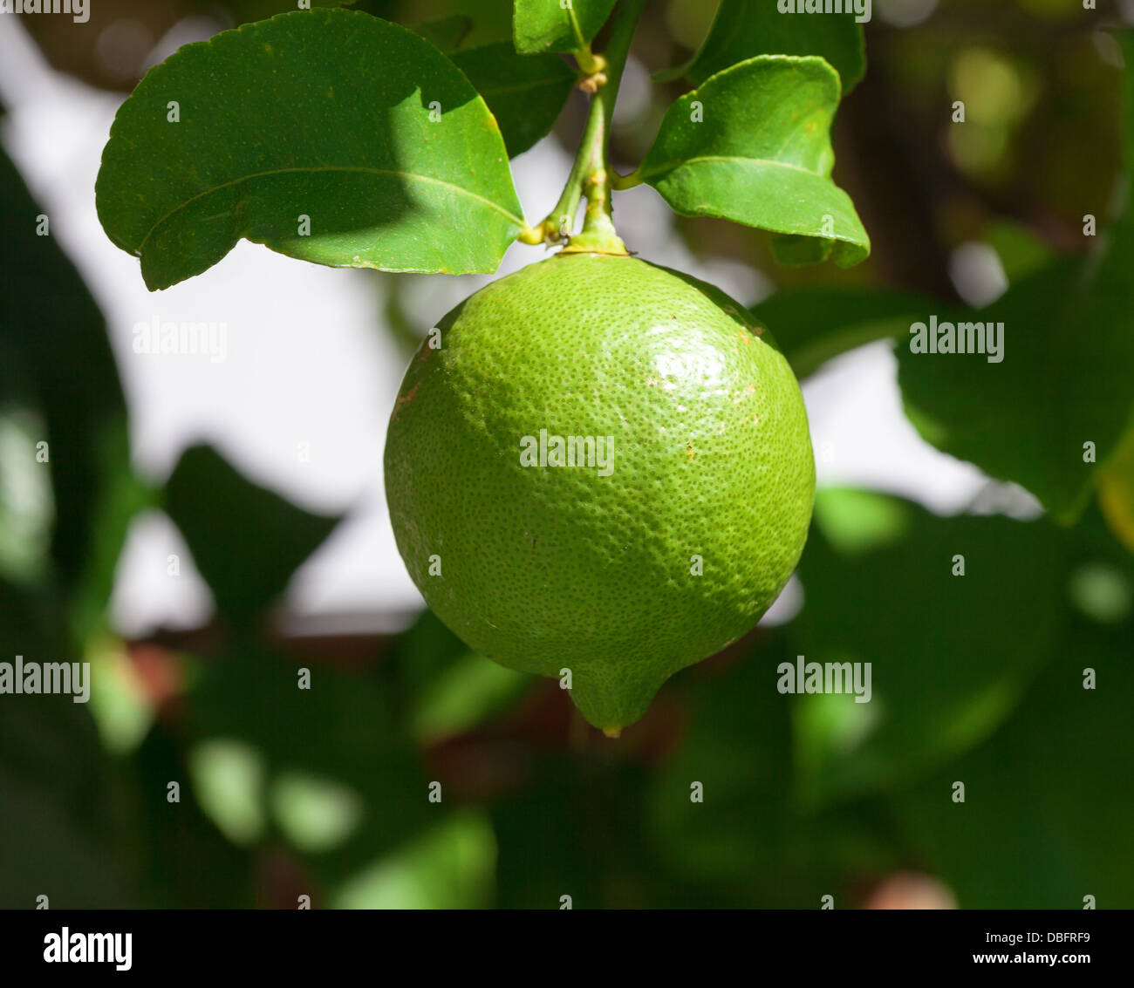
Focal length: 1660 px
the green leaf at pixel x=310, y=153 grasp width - 4 cm
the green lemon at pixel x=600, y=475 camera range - 26 cm
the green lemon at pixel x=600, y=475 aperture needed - 7 cm
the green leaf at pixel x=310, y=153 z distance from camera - 26 cm
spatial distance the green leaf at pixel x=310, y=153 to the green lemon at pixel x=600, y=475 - 7 cm
